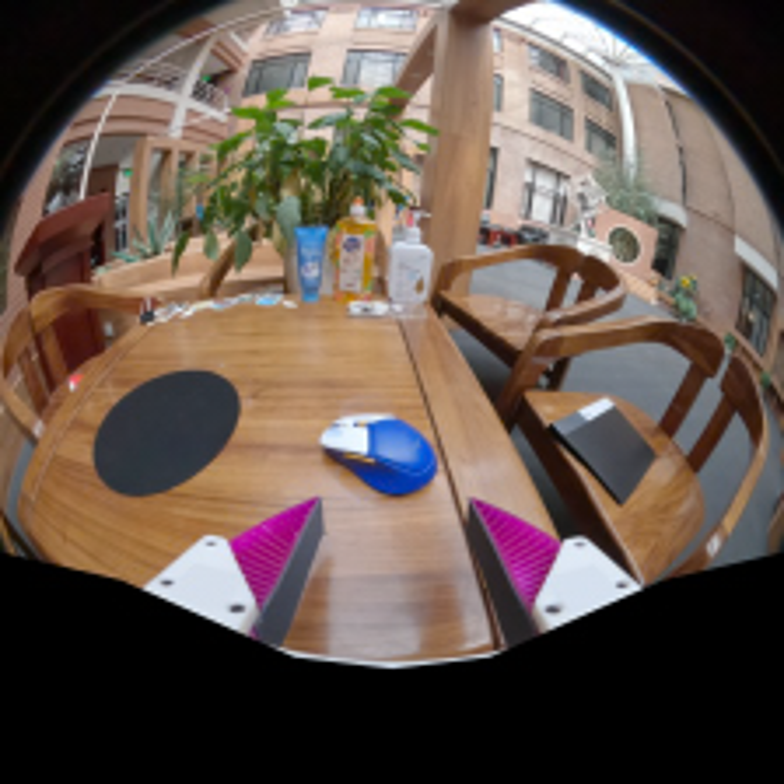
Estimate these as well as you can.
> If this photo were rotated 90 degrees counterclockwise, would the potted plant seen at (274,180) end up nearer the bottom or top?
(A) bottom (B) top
A
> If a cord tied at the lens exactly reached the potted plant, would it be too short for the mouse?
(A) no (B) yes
A
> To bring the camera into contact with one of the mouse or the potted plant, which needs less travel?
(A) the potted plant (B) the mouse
B
